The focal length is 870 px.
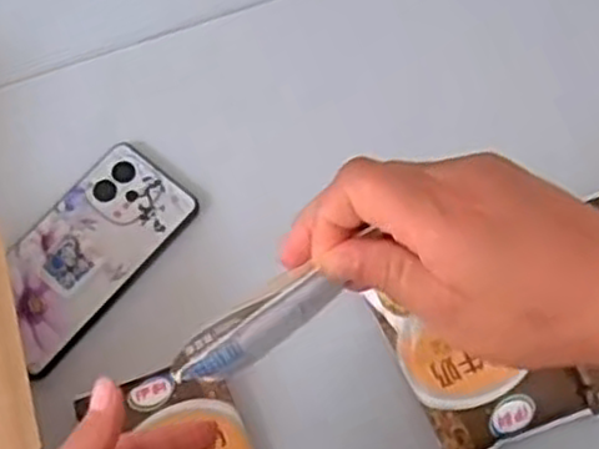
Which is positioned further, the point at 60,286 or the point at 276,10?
the point at 276,10

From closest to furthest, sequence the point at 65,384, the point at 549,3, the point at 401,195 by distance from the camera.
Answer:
the point at 401,195 < the point at 65,384 < the point at 549,3

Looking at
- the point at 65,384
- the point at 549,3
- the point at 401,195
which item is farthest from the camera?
the point at 549,3

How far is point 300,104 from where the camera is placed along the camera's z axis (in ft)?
2.631

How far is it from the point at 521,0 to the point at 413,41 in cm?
9.2

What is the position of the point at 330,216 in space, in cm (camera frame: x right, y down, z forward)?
(1.1, -0.3, 33.1)

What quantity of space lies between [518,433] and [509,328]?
0.851 feet

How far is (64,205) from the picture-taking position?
58.0 centimetres

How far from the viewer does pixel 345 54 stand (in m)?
0.796

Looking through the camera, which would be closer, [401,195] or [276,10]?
[401,195]

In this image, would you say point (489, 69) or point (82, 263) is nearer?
point (82, 263)

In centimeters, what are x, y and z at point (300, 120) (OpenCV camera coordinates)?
(-0.1, -9.4, 80.5)

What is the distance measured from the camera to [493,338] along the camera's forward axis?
1.049 feet

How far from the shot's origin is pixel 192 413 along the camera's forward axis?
53.3 cm

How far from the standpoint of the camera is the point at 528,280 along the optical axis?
12.19 inches

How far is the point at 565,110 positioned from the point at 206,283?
1.146 feet

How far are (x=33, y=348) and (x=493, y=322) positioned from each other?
0.332m

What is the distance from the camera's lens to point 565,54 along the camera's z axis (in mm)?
749

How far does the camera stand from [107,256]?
572 mm

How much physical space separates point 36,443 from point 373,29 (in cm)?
49.5

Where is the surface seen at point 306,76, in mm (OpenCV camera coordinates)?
(5, -133, 798)

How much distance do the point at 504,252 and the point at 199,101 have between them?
1.683ft

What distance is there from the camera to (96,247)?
57.3 centimetres
